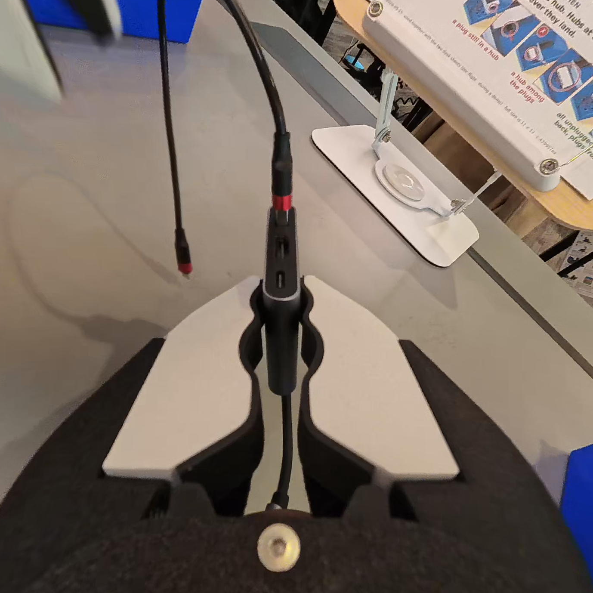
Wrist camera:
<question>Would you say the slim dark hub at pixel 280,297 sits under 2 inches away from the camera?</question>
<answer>No.</answer>
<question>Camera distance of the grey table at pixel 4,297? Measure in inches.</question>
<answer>Roughly 6.5 inches.</answer>
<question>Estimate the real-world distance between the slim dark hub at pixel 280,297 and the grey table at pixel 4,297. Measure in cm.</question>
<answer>Looks like 15.3 centimetres.</answer>
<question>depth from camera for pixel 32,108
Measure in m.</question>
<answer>Looks like 0.243 metres.</answer>
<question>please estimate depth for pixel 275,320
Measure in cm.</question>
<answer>Approximately 10.8 centimetres.</answer>
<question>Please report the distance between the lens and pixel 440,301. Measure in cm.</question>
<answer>The depth is 34.7 centimetres.</answer>
